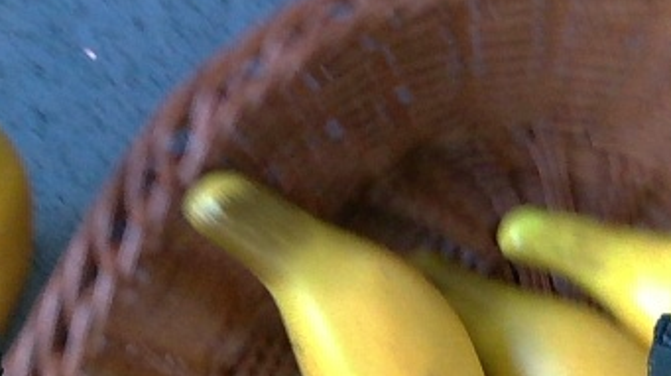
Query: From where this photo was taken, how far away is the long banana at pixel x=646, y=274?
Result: 20.6 centimeters
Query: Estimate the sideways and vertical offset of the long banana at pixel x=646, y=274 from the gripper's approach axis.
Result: right by 9.4 centimeters / down by 5.8 centimeters
